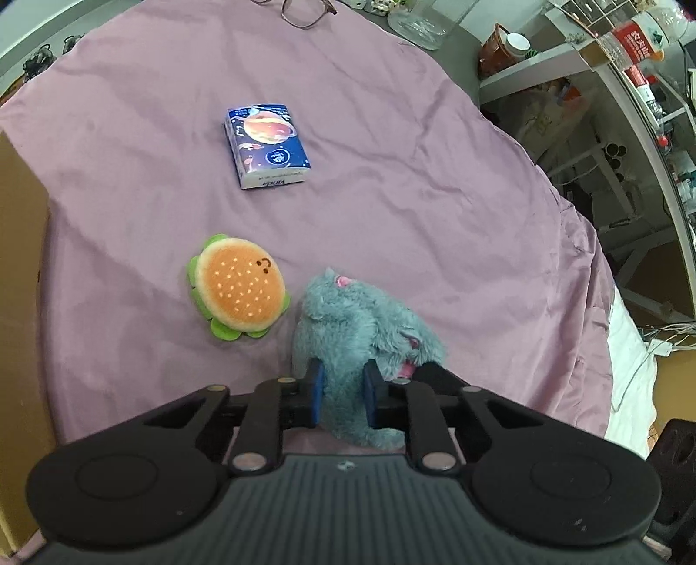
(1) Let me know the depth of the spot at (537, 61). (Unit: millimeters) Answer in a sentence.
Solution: The spot at (537, 61) lies at roughly 353 millimeters from the camera.
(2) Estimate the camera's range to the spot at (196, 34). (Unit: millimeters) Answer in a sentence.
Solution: Relative to the camera, the spot at (196, 34) sits at a depth of 221 millimeters.
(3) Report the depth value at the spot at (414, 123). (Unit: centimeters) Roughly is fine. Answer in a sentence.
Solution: The spot at (414, 123) appears at a camera distance of 32 centimeters.
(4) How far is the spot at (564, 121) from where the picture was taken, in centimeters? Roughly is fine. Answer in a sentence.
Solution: In camera coordinates, the spot at (564, 121) has a depth of 57 centimeters.
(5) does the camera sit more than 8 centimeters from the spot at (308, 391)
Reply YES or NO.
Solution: YES
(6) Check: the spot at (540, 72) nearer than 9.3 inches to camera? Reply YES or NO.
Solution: NO
